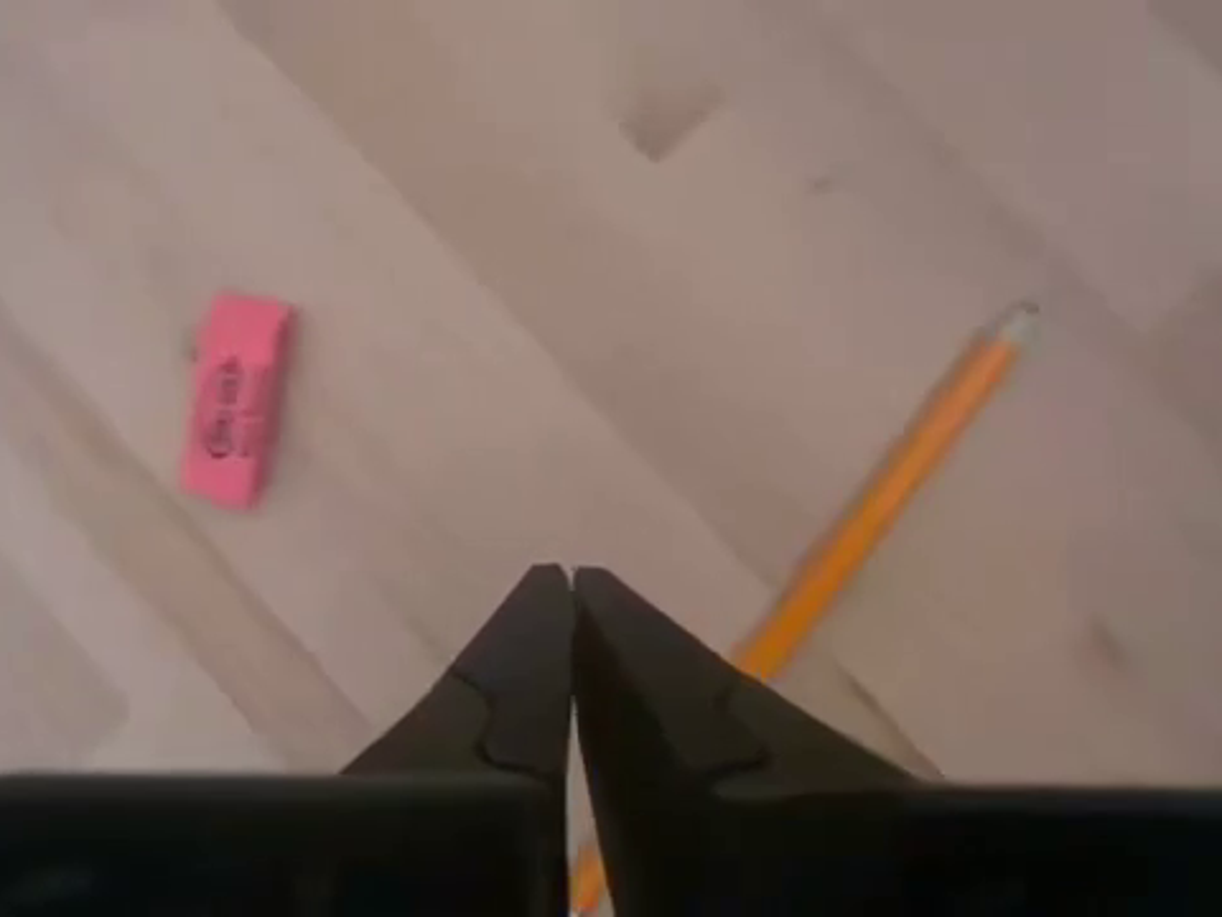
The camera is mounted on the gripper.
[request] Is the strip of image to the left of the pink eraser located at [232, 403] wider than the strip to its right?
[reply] No
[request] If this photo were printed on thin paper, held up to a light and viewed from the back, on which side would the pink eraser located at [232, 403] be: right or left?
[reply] Right
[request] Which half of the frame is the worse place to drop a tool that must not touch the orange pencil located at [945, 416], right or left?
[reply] Right
